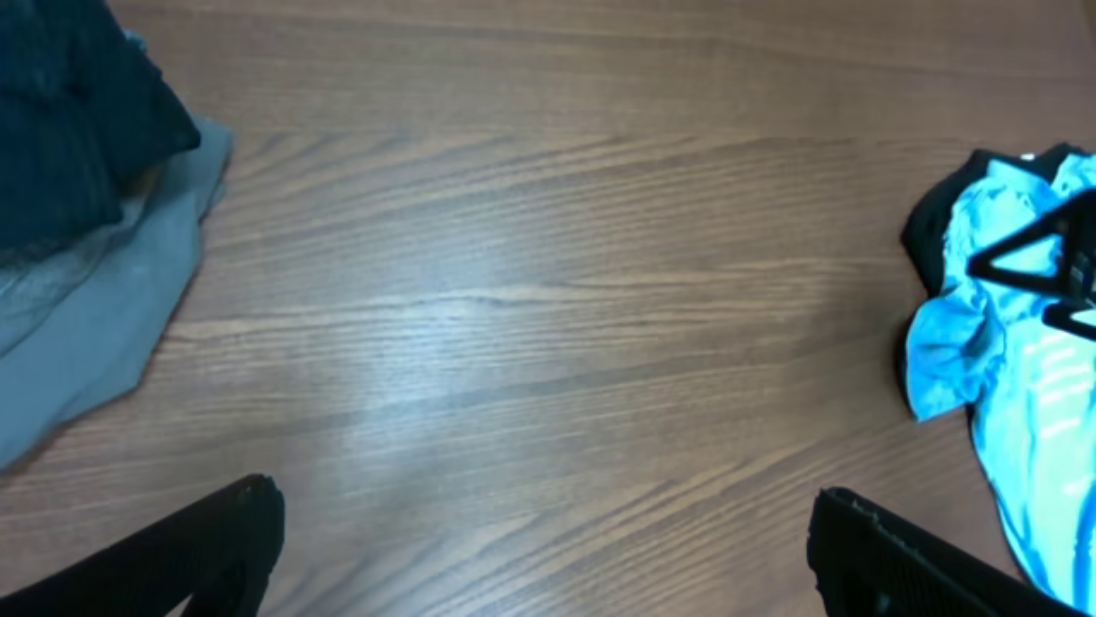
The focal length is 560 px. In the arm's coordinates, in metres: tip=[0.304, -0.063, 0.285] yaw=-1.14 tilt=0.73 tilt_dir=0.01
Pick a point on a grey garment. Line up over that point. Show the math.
Grey garment: at (74, 365)
Spot straight below the gripper: (392, 443)
Error right in the picture: about -0.159 m
Error up in the picture: about 0.039 m
Picture right, in the arm's axes = (cos(yaw), sin(yaw)) = (cos(-1.14), sin(-1.14)) = (0.418, -0.909)
Picture up, in the arm's axes = (-sin(yaw), cos(yaw)) = (0.909, 0.418)
Move = error right * picture right + error up * picture up = -0.159 * (0.418, -0.909) + 0.039 * (0.909, 0.418) = (-0.031, 0.161) m
Target = tip + move = (0.304, -0.063) + (-0.031, 0.161) = (0.273, 0.098) m
Length of the move = sqrt((-0.031)^2 + 0.161^2) = 0.164 m
Lined up to begin with (within 0.02 m)? 0.164 >= 0.02, so no
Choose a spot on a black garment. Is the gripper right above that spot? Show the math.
Black garment: at (96, 122)
Spot straight below the gripper: (392, 443)
Error right in the picture: about -0.141 m
Error up in the picture: about 0.138 m
Picture right, in the arm's axes = (cos(yaw), sin(yaw)) = (cos(-1.14), sin(-1.14)) = (0.418, -0.909)
Picture up, in the arm's axes = (-sin(yaw), cos(yaw)) = (0.909, 0.418)
Move = error right * picture right + error up * picture up = -0.141 * (0.418, -0.909) + 0.138 * (0.909, 0.418) = (0.067, 0.186) m
Target = tip + move = (0.304, -0.063) + (0.067, 0.186) = (0.371, 0.123) m
Length of the move = sqrt(0.067^2 + 0.186^2) = 0.198 m
Lined up (within 0.02 m)? 0.198 >= 0.02, so no
